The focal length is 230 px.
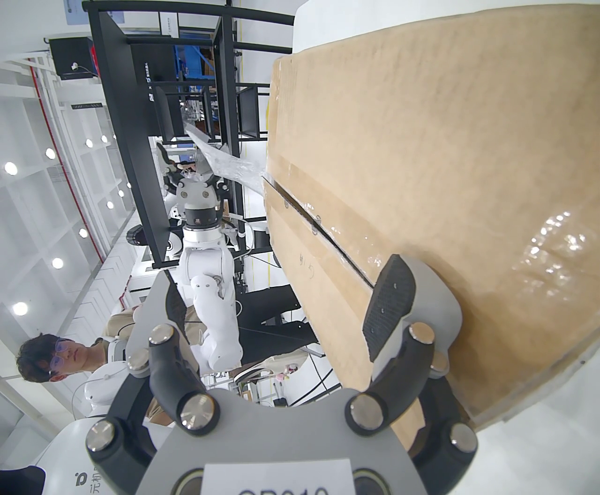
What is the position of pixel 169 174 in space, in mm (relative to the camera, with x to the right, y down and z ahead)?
(-215, -127, 389)

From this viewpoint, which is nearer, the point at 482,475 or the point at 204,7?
the point at 482,475

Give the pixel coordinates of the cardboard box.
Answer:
(421,141)

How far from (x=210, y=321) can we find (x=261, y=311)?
53.4cm

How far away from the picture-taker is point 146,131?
34.19 inches

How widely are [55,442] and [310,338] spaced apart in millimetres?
841

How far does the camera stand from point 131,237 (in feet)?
5.345

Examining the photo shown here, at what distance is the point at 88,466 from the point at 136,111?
986 millimetres

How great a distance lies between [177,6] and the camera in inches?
19.95

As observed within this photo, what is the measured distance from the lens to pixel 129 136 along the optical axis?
2.238ft

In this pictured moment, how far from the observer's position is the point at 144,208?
74.1cm

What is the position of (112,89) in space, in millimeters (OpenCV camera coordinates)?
(-501, -439, 585)

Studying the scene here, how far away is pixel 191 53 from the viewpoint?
9.589 ft

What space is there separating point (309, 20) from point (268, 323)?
105.2 cm

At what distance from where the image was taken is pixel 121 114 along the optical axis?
0.637m

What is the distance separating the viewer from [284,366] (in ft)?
4.585

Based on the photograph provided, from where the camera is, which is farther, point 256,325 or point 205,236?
point 256,325
